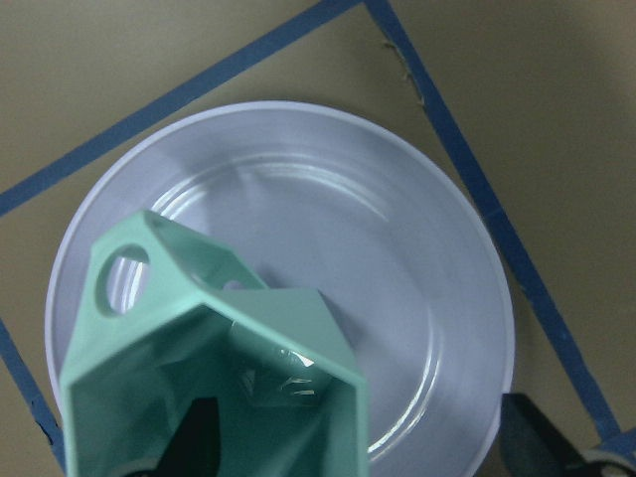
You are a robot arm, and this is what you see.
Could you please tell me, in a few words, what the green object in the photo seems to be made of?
Smooth, hard plastic
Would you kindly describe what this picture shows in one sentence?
A pale green, angular container with a round hole in it is positioned over a whitish round plate on a tan surface crossed by dark blue lines, with dark gripper parts at the bottom edge.
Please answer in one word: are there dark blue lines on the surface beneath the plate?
Yes
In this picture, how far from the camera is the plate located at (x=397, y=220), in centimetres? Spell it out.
Twenty centimetres
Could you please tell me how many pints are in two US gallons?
There are 16 US pints in two US gallons.
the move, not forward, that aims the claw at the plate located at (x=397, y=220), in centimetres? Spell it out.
Right: two centimetres and up: six centimetres
